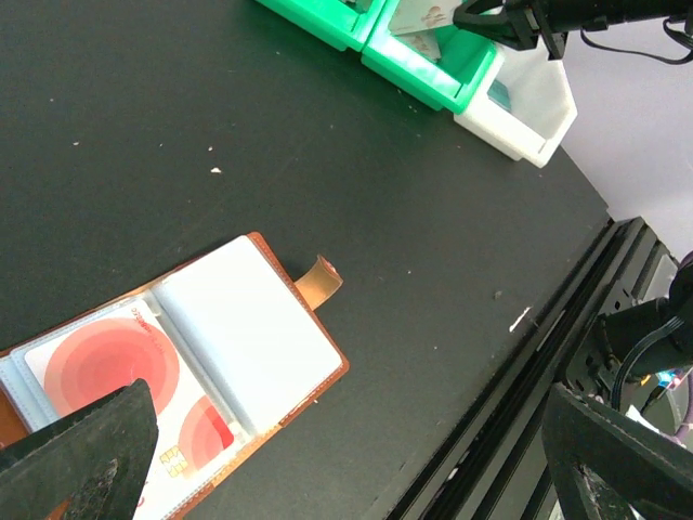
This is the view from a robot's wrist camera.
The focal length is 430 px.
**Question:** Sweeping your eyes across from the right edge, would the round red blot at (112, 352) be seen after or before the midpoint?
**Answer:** after

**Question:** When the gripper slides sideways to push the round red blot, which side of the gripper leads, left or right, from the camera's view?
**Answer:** left

